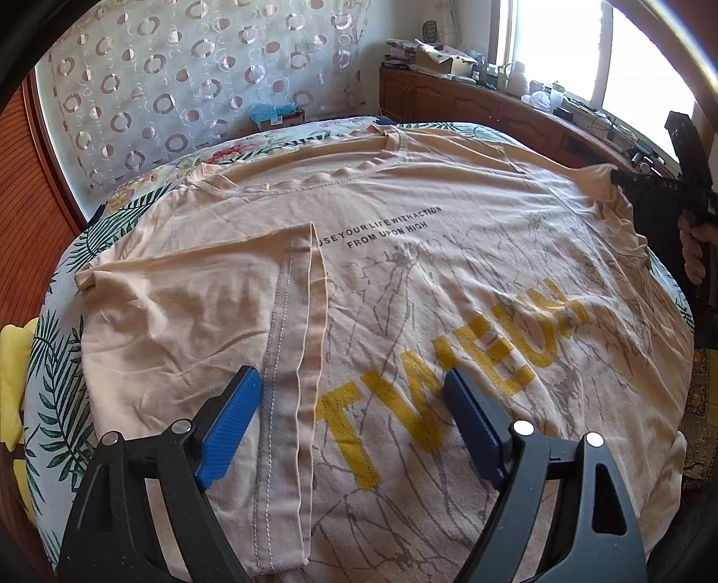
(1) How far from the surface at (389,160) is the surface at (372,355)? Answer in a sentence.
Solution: They're about 19.9 cm apart.
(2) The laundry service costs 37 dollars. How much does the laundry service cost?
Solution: The laundry service costs 37 dollars.
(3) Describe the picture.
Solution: A wrist or gripper camera looks over a light peach shirt with yellow lettering, partly folded over on a leaf-patterned bed, with a wooden cabinet and bright window behind.
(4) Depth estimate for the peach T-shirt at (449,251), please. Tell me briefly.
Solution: Close to 16.3 cm.
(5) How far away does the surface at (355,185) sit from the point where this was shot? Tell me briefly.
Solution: Around 21.0 cm.
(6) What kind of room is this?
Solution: A bedroom.
